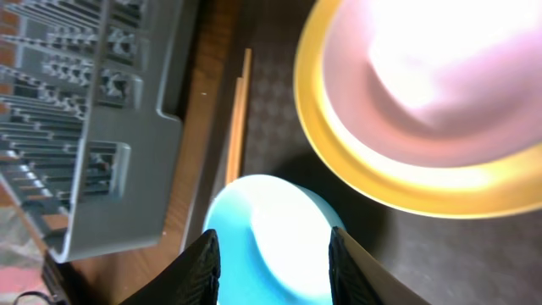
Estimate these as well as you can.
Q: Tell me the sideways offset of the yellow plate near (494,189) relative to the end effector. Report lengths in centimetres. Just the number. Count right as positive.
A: 12.2
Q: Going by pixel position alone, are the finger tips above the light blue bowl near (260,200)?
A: no
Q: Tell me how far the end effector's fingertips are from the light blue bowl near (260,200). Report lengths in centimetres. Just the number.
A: 13.9
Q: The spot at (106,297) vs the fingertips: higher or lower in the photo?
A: lower
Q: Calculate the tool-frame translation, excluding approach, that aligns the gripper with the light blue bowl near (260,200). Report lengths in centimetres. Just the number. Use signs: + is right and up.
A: -0.8, -6.4
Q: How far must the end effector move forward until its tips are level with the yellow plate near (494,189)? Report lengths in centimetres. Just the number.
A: 5.5
